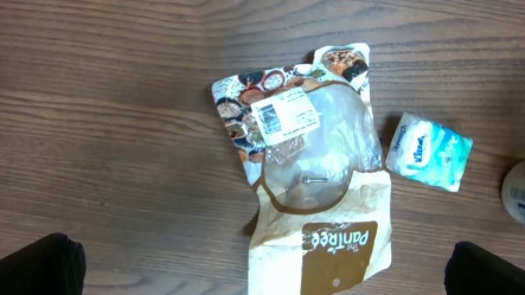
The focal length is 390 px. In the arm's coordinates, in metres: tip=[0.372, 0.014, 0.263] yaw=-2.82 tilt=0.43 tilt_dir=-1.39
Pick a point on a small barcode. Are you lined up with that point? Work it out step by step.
Small barcode: pixel (273, 127)
Where the gripper would land: (243, 151)
Gap right in the picture ≈ 0.023 m
Gap up in the picture ≈ 0.022 m
Picture right, in the arm's axes = (cos(yaw), sin(yaw)) = (cos(-2.82), sin(-2.82)) = (-0.949, -0.316)
Picture up, in the arm's axes = (-sin(yaw), cos(yaw)) = (0.316, -0.949)
Move = gap right × picture right + gap up × picture up = 0.023 × (-0.949, -0.316) + 0.022 × (0.316, -0.949) = (-0.015, -0.028) m
New position = tip + move = (0.372, 0.014) + (-0.015, -0.028) = (0.357, -0.014) m
Distance to move = √((-0.015)² + (-0.028)²) = 0.032 m
Lined up (within 0.02 m)? 0.032 ≥ 0.02, so no
